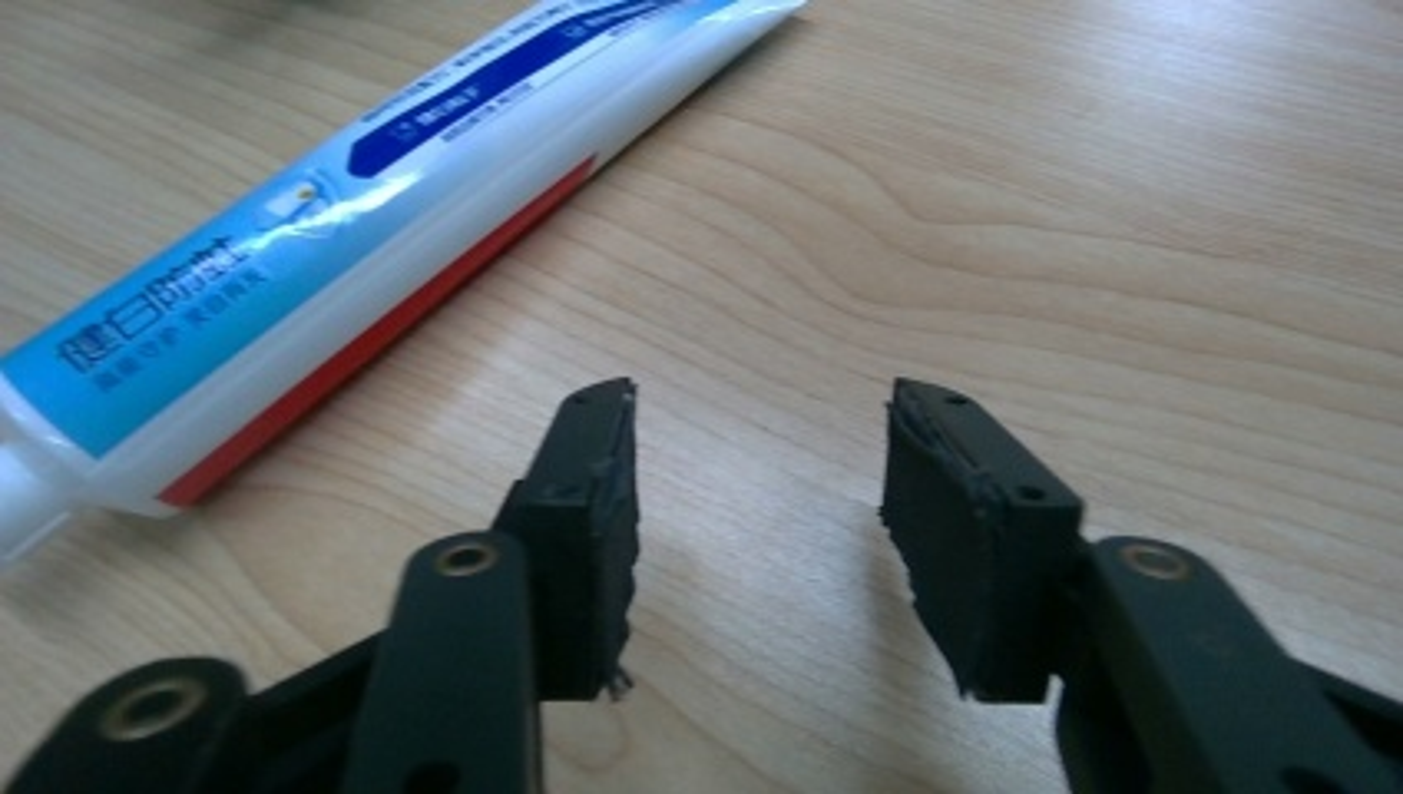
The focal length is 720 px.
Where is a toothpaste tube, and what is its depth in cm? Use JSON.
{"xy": [157, 385], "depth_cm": 12.0}
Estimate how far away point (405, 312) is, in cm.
14.6
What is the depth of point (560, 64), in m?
0.16
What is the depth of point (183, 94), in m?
0.21
